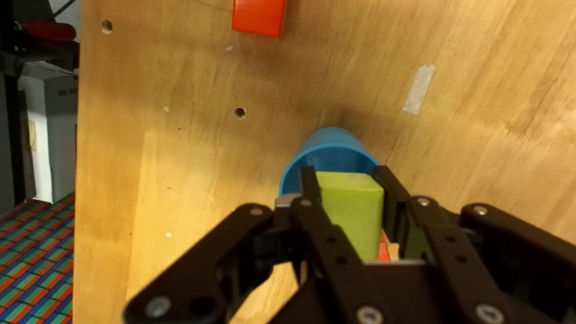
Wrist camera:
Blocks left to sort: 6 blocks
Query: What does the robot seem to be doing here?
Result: Moving a block at a cup
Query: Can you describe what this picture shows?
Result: A black gripper holds a yellow-green block by a blue cup on a wooden table, with a red block near the top and a colorful patterned floor covering at the lower left.
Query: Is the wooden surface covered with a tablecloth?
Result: No, the wooden surface is bare.
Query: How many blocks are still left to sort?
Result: 6 blocks
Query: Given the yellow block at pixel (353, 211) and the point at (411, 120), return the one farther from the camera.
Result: the point at (411, 120)
